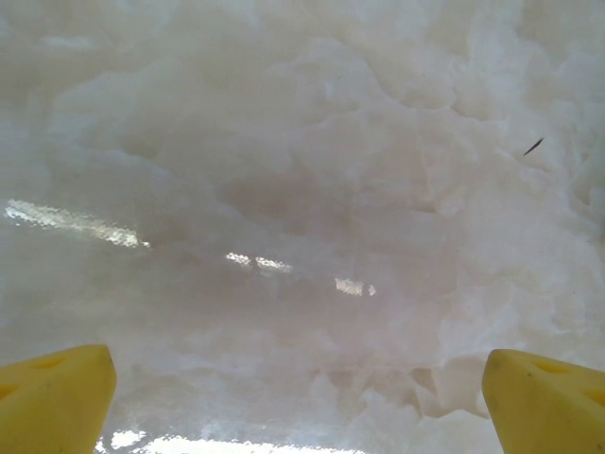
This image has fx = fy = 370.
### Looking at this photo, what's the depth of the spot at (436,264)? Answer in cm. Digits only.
15.3

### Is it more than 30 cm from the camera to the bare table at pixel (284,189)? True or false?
false

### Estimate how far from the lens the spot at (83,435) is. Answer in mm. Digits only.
82

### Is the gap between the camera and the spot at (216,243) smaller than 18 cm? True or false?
true

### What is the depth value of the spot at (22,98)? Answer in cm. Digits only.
11.2

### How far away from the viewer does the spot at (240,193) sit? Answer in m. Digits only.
0.131

